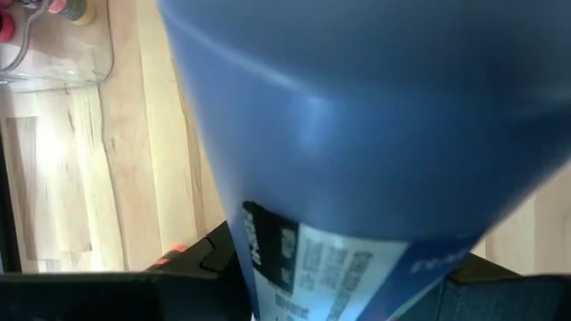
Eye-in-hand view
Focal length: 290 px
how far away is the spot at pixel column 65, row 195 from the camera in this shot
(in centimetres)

I'd say 33.6 cm.

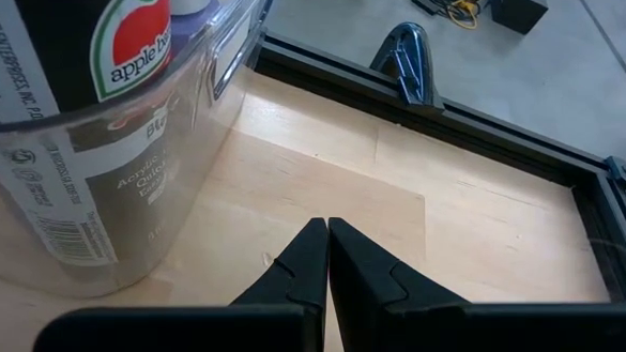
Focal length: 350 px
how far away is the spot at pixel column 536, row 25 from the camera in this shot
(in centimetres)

I'd say 263.0 cm.

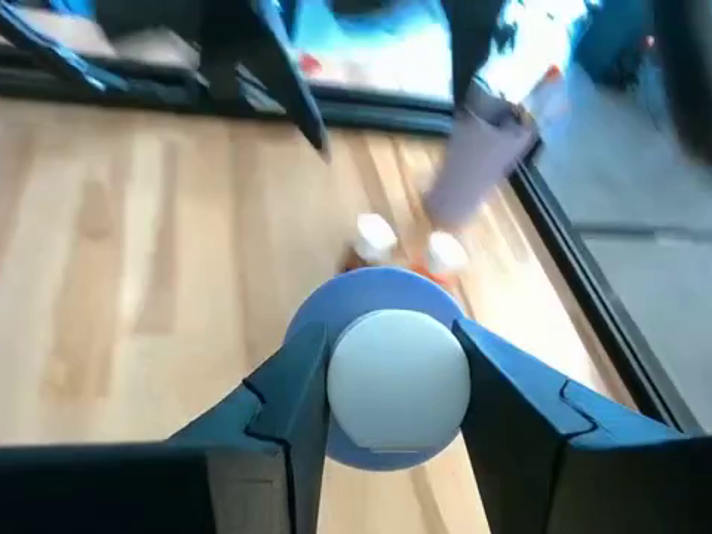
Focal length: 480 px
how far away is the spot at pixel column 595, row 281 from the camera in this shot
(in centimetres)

I'd say 52.1 cm.

